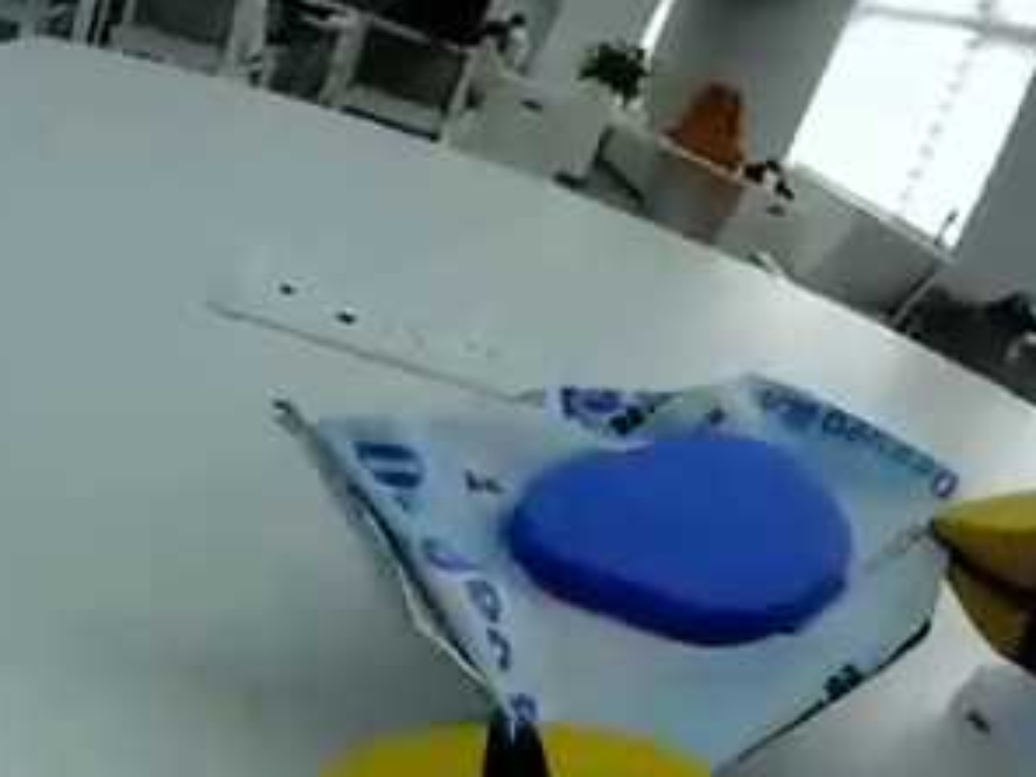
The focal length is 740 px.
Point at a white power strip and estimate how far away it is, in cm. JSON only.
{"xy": [267, 295], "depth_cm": 35.8}
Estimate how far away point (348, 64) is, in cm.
262.0
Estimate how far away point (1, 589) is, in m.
0.15
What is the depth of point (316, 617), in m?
0.20
